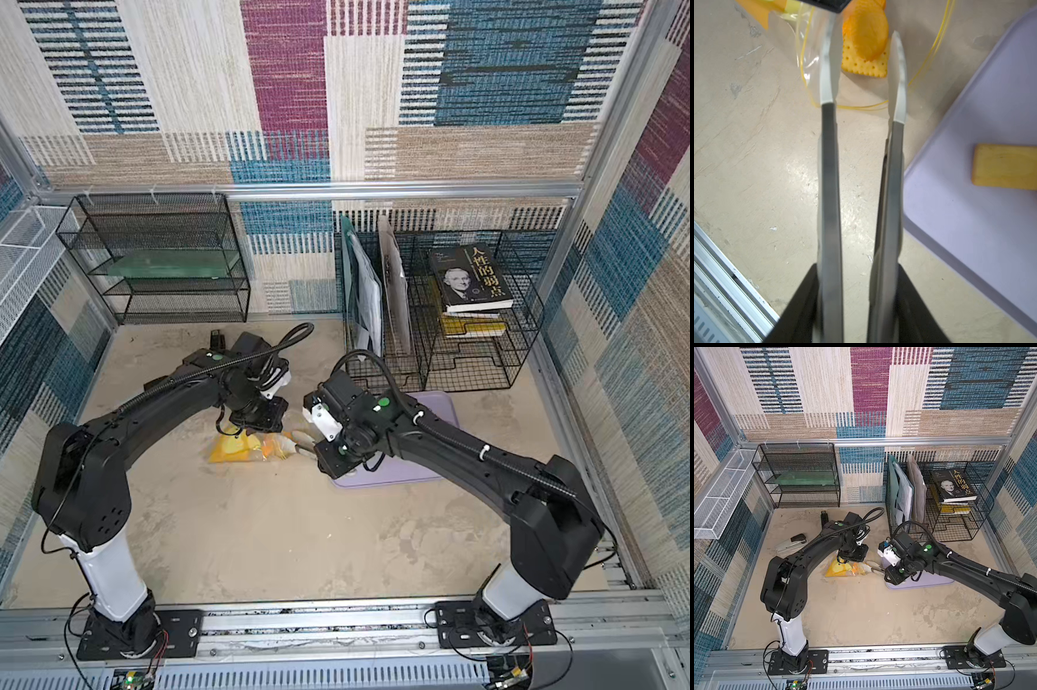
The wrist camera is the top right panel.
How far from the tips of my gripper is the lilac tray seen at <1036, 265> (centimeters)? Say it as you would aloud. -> twenty centimetres
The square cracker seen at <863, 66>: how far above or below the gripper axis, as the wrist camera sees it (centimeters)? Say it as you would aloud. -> up: eight centimetres
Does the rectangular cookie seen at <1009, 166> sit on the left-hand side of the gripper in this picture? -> no
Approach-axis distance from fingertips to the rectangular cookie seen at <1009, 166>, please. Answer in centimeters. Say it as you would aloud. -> ten centimetres
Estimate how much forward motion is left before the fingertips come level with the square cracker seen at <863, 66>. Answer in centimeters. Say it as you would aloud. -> fourteen centimetres
